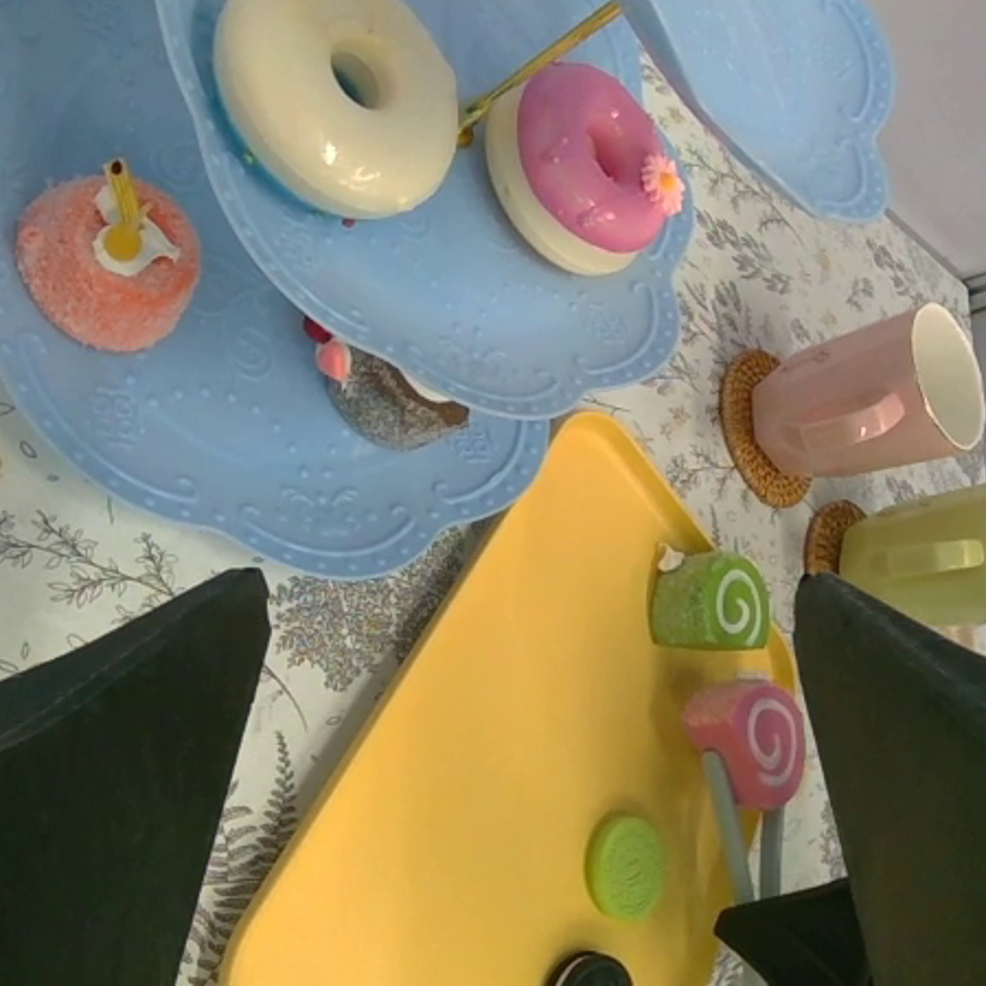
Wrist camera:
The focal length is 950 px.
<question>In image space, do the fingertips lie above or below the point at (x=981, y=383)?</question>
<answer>below</answer>
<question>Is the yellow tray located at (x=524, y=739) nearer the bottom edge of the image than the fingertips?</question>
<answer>yep</answer>
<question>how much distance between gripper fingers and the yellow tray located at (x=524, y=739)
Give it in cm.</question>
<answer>26.6 cm</answer>
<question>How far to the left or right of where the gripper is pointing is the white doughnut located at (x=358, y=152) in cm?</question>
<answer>left 4.3 cm</answer>
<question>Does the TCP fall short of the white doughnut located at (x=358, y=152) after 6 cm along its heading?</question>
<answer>yep</answer>
